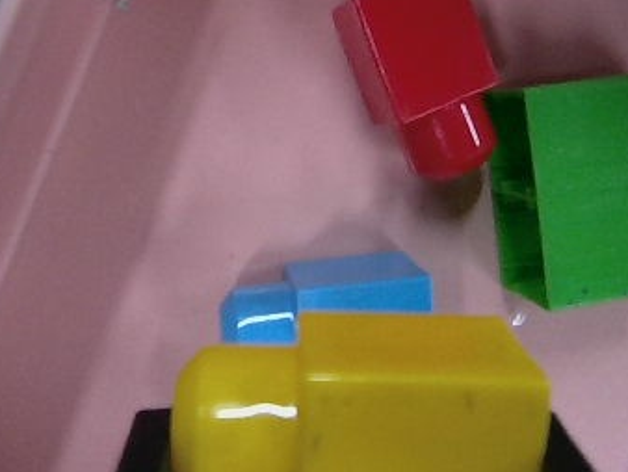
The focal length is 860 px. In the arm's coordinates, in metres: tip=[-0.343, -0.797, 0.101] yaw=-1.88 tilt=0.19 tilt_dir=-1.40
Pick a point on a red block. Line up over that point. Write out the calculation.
Red block: at (418, 58)
Going straight down, the gripper lands at: (356, 444)
Gap right in the picture ≈ 0.036 m
Gap up in the picture ≈ 0.077 m
Picture right, in the arm's axes = (cos(yaw), sin(yaw)) = (cos(-1.88), sin(-1.88)) = (-0.304, -0.953)
Picture up, in the arm's axes = (-sin(yaw), cos(yaw)) = (0.953, -0.304)
Move = gap right * picture right + gap up * picture up = 0.036 * (-0.304, -0.953) + 0.077 * (0.953, -0.304) = (0.062, -0.058) m
Goal = tip + move = (-0.343, -0.797) + (0.062, -0.058) = (-0.281, -0.855) m
Length of the move = sqrt(0.062^2 + (-0.058)^2) = 0.085 m
Already lined up (within 0.02 m)? 0.085 >= 0.02, so no
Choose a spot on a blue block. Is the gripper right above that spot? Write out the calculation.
Blue block: at (331, 296)
Going straight down, the gripper lands at: (356, 444)
Gap right in the picture ≈ 0.011 m (measured in the arm's xy plane; from this camera angle, the point appears left of the landing spot)
Gap up in the picture ≈ 0.012 m
Picture right, in the arm's axes = (cos(yaw), sin(yaw)) = (cos(-1.88), sin(-1.88)) = (-0.304, -0.953)
Picture up, in the arm's axes = (-sin(yaw), cos(yaw)) = (0.953, -0.304)
Move = gap right * picture right + gap up * picture up = 0.011 * (-0.304, -0.953) + 0.012 * (0.953, -0.304) = (0.008, -0.014) m
Goal = tip + move = (-0.343, -0.797) + (0.008, -0.014) = (-0.335, -0.811) m
Length of the move = sqrt(0.008^2 + (-0.014)^2) = 0.016 m
Lined up (within 0.02 m)? 0.016 < 0.02, so yes
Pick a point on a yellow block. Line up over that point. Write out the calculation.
Yellow block: at (368, 439)
Going straight down, the gripper lands at: (356, 444)
Gap right in the picture ≈ -0.006 m
Gap up in the picture ≈ 0.014 m
Picture right, in the arm's axes = (cos(yaw), sin(yaw)) = (cos(-1.88), sin(-1.88)) = (-0.304, -0.953)
Picture up, in the arm's axes = (-sin(yaw), cos(yaw)) = (0.953, -0.304)
Move = gap right * picture right + gap up * picture up = -0.006 * (-0.304, -0.953) + 0.014 * (0.953, -0.304) = (0.015, 0.001) m
Goal = tip + move = (-0.343, -0.797) + (0.015, 0.001) = (-0.328, -0.796) m
Length of the move = sqrt(0.015^2 + 0.001^2) = 0.015 m
Already lined up (within 0.02 m)? 0.015 < 0.02, so yes
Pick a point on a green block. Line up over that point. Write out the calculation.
Green block: at (591, 190)
Going straight down, the gripper lands at: (356, 444)
Gap right in the picture ≈ 0.084 m
Gap up in the picture ≈ 0.038 m
Picture right, in the arm's axes = (cos(yaw), sin(yaw)) = (cos(-1.88), sin(-1.88)) = (-0.304, -0.953)
Picture up, in the arm's axes = (-sin(yaw), cos(yaw)) = (0.953, -0.304)
Move = gap right * picture right + gap up * picture up = 0.084 * (-0.304, -0.953) + 0.038 * (0.953, -0.304) = (0.011, -0.092) m
Goal = tip + move = (-0.343, -0.797) + (0.011, -0.092) = (-0.332, -0.889) m
Length of the move = sqrt(0.011^2 + (-0.092)^2) = 0.093 m
Already lined up (within 0.02 m)? 0.093 >= 0.02, so no
